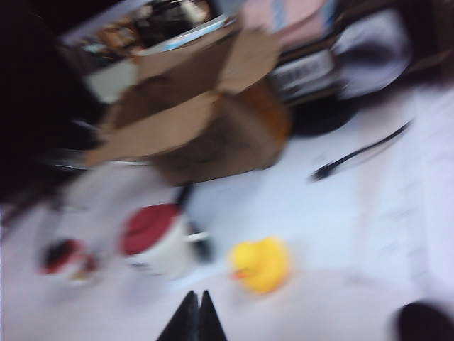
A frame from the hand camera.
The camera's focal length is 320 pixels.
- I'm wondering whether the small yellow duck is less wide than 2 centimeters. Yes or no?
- No.
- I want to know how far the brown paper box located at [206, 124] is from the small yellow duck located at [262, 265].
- 14.5 centimeters.
